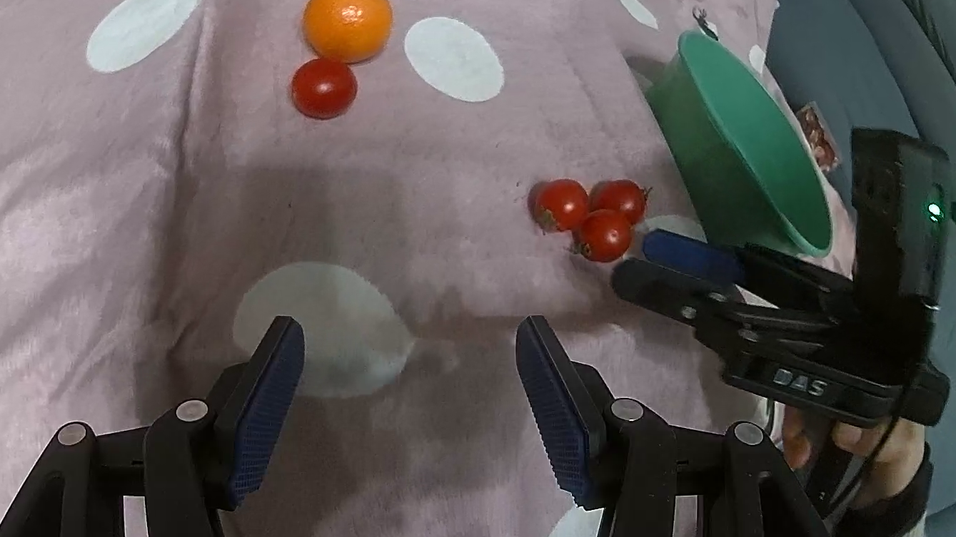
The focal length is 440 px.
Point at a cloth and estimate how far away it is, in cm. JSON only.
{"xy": [60, 150], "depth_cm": 13.6}
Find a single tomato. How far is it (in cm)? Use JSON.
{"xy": [323, 88], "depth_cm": 19.0}
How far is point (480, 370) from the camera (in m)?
0.142
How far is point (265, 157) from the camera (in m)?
0.184
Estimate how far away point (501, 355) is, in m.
0.147
